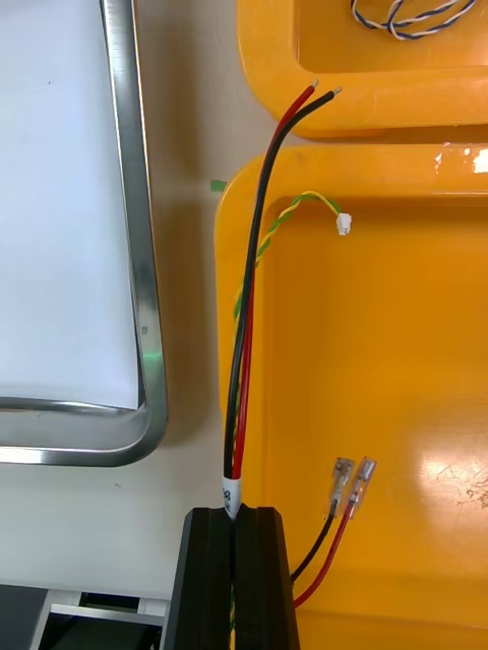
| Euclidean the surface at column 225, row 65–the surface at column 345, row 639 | 34.0cm |
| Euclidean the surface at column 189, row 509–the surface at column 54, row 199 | 20.0cm |
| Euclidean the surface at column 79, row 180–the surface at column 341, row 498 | 22.7cm |
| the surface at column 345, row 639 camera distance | 25.9cm |
